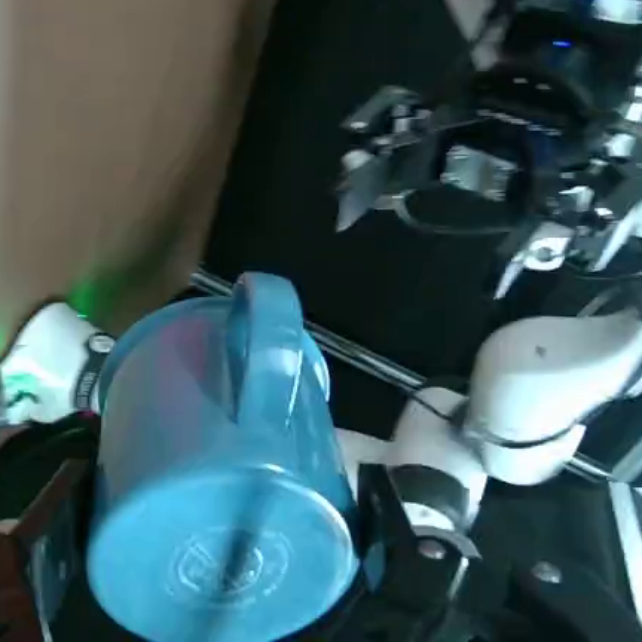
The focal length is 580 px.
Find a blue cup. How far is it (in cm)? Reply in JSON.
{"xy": [223, 514], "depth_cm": 12.4}
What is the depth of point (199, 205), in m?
1.284
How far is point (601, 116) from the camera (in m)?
0.320
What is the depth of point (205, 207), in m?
1.313
